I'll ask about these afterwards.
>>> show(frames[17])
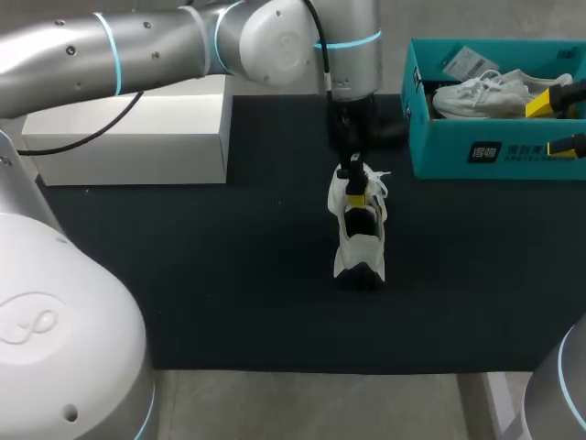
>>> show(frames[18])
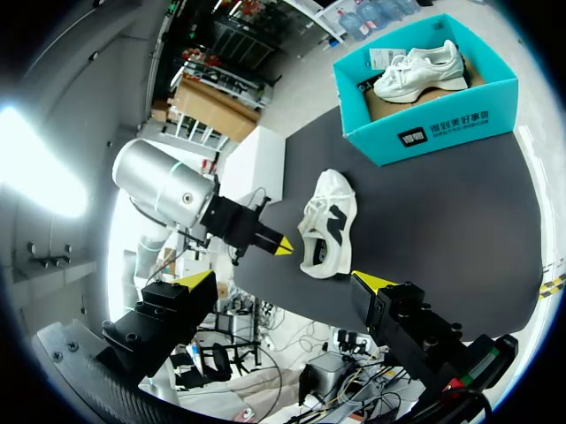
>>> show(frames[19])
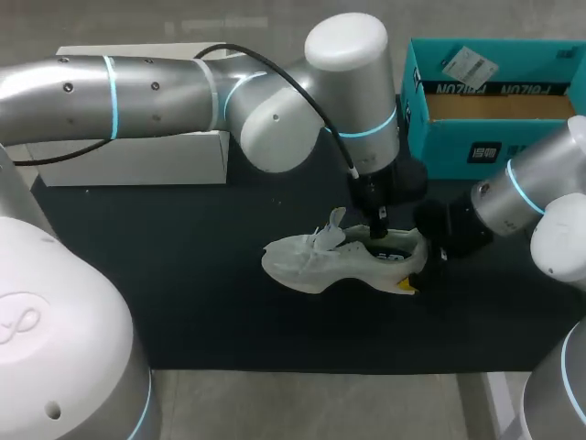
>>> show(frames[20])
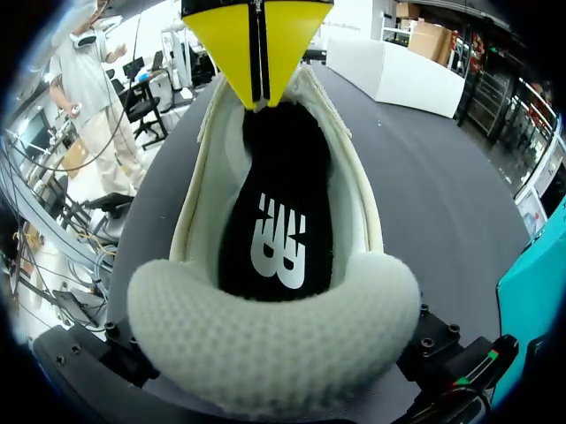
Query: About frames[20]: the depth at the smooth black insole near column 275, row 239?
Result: The distance from the camera to the smooth black insole near column 275, row 239 is 10cm.
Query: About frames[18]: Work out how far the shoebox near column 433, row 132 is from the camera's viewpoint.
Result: Seen from the camera, the shoebox near column 433, row 132 lies at a depth of 25cm.
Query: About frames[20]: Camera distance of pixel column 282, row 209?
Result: In camera coordinates, pixel column 282, row 209 has a depth of 11cm.
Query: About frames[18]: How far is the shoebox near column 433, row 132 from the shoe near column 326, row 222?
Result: The vector from the shoebox near column 433, row 132 to the shoe near column 326, row 222 has a length of 31cm.
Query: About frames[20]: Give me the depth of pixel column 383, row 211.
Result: The depth at pixel column 383, row 211 is 16cm.
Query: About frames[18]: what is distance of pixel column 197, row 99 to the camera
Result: Looking through the camera, pixel column 197, row 99 is about 271cm away.
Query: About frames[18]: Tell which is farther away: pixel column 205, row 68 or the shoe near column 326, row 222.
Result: Of pixel column 205, row 68 and the shoe near column 326, row 222, the one farther from the camera is pixel column 205, row 68.
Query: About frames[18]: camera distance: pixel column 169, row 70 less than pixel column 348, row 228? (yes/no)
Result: No.
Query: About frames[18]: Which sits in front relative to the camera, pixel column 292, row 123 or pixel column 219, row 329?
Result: Of pixel column 292, row 123 and pixel column 219, row 329, the one in front from the camera's view is pixel column 219, row 329.
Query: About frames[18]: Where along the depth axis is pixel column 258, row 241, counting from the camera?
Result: The depth at pixel column 258, row 241 is 36cm.
